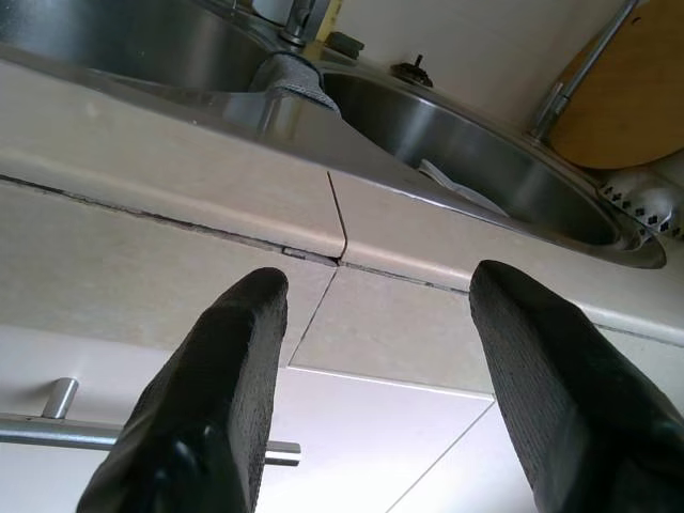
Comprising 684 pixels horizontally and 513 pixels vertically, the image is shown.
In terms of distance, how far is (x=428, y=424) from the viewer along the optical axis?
27.9cm

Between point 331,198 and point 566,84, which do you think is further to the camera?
point 566,84

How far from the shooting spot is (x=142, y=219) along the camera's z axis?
0.154 metres

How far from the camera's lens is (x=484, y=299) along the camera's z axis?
0.322ft

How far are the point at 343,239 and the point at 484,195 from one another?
525mm

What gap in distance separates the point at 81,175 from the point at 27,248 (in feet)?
0.121

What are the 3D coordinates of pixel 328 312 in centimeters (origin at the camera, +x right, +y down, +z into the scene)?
(-0.6, 2.9, 19.8)

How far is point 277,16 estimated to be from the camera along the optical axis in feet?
1.901

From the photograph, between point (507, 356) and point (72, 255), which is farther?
point (72, 255)

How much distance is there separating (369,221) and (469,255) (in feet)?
0.189

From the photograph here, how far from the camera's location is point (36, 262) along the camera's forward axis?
0.159 m

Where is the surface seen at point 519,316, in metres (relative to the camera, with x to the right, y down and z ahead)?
(0.033, 0.012, 0.078)

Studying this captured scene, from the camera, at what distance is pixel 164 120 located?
204 mm

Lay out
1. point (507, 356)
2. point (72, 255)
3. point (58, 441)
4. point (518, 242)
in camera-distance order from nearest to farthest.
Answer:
point (507, 356), point (72, 255), point (58, 441), point (518, 242)

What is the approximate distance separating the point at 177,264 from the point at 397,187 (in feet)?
0.464

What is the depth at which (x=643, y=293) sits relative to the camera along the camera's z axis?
290 mm

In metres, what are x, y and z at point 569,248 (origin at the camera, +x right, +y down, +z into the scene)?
(0.161, -0.001, 0.304)

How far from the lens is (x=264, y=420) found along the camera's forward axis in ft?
0.250

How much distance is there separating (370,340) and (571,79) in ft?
2.216

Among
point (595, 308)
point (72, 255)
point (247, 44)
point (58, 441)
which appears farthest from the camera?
point (247, 44)

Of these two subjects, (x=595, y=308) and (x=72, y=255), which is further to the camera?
(x=595, y=308)

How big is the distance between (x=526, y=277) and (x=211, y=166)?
14.1 cm

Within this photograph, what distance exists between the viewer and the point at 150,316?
183mm
